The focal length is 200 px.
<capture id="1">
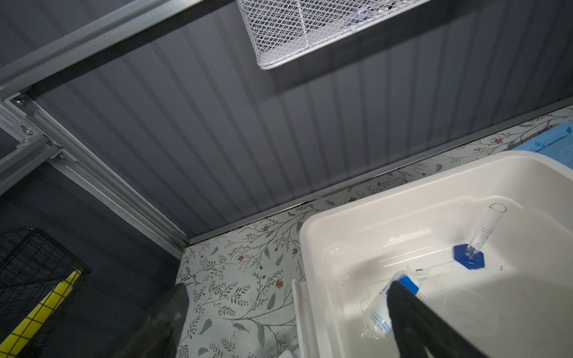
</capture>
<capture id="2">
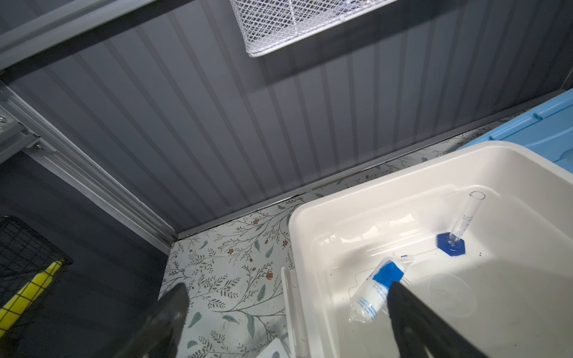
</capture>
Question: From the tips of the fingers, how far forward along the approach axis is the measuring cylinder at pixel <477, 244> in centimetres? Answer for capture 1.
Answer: 17.3cm.

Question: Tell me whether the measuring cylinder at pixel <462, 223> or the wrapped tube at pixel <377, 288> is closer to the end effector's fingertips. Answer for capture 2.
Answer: The wrapped tube.

